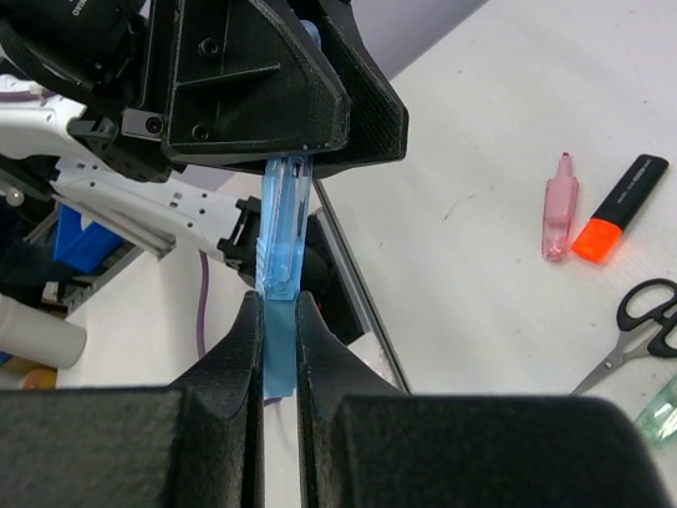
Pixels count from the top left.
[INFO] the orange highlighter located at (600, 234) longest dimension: 10.4 centimeters
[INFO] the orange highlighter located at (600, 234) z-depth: 40.6 centimeters
